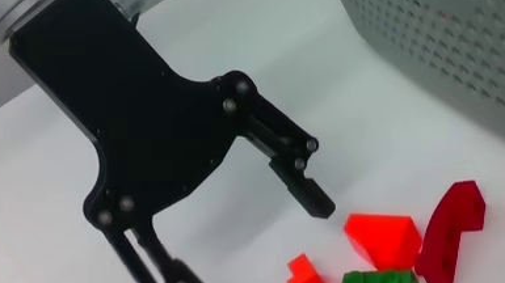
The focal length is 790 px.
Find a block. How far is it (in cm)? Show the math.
Pixel: (388, 240)
Edges: (351, 241), (420, 245)
Size in the image = √((420 − 351)² + (245 − 241)²) = 69 px
Real size ≈ 3.0 cm
Distance = focal length × real size ÷ size in the image = 790 × 3.0 ÷ 69 = 34.3 cm
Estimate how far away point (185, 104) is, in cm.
34.3
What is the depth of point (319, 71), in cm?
51.7
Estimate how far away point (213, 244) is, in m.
0.43
